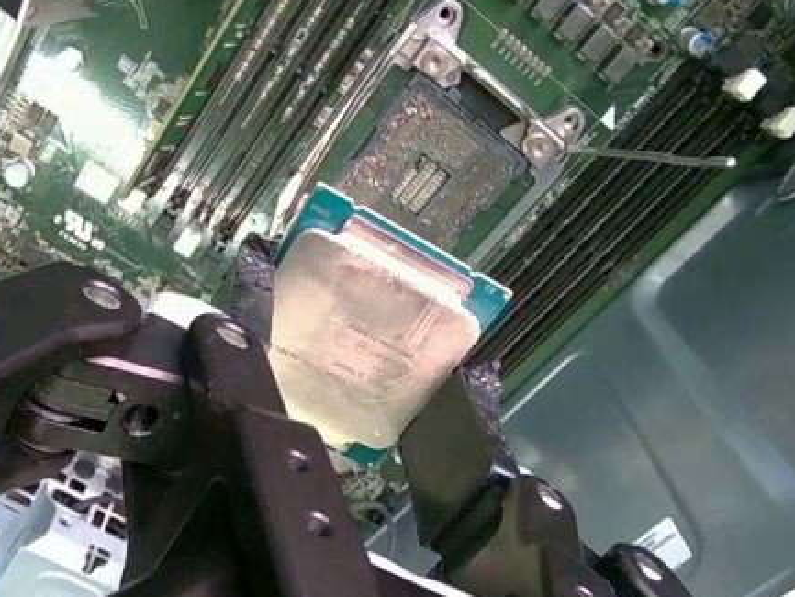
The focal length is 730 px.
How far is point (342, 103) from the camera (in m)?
0.245
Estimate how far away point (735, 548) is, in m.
0.188
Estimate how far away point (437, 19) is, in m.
0.230
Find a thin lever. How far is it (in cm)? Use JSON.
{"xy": [658, 157], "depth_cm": 24.8}
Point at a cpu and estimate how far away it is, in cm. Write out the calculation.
Pixel: (371, 340)
Edge pixels: (275, 281), (442, 381)
Span in the image = √((442 - 275)² + (381 - 281)²) = 195 px
Physical span ≈ 4.0 cm
Depth = focal length × physical span / span in the image = 730 × 4.0 / 195 = 15.0 cm
